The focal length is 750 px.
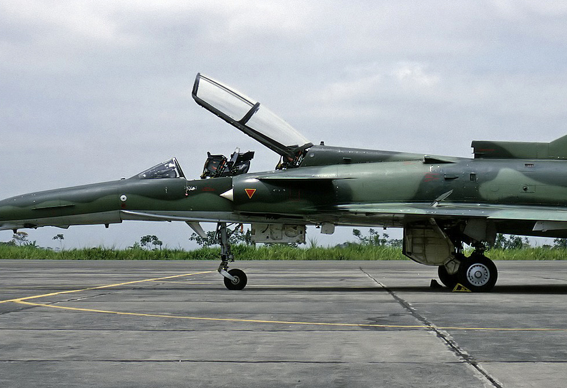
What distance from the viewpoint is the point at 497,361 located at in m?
6.28

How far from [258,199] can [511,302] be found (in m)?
6.00

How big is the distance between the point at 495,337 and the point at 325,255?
1105 inches

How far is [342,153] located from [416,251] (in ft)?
8.96

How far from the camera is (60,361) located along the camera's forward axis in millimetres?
6599

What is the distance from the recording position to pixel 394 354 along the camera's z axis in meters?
6.77

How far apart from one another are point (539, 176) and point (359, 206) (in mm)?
3840

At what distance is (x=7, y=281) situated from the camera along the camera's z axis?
62.8 feet

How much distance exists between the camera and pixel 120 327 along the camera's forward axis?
29.8 ft

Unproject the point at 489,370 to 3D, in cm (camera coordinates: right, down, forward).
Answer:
(164, 141, 586)

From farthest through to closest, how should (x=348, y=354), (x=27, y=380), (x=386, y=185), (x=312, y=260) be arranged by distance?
(x=312, y=260), (x=386, y=185), (x=348, y=354), (x=27, y=380)

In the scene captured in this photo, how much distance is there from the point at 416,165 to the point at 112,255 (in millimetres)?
24216

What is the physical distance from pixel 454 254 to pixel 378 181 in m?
2.25

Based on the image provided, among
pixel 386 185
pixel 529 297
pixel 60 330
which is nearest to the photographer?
pixel 60 330

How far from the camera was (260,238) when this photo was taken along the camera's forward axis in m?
16.5

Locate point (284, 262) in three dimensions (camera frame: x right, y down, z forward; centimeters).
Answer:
(7, 295, 3210)

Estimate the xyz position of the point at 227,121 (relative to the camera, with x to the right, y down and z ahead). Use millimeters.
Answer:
(-1216, -1586, 16582)

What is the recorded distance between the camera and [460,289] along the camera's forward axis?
49.7ft

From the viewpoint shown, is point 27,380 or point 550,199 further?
point 550,199

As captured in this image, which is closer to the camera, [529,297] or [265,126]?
[529,297]

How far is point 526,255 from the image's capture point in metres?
37.1

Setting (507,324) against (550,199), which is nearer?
(507,324)

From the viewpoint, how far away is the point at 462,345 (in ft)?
23.9
